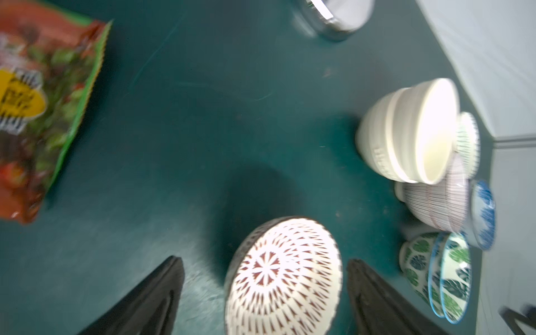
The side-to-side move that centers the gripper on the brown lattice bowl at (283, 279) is 0.7 in right.
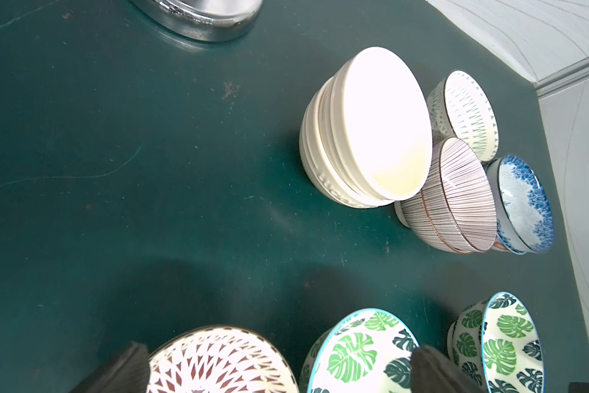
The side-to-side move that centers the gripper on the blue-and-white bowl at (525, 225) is 12.6 in right.
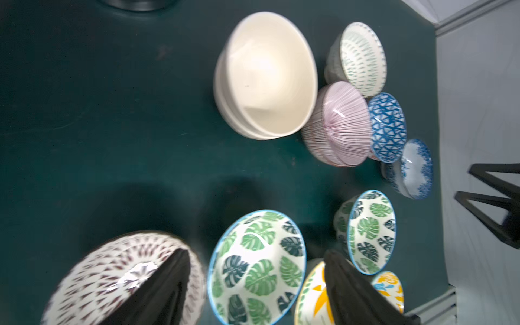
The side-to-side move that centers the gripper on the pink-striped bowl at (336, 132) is 4.9 in right.
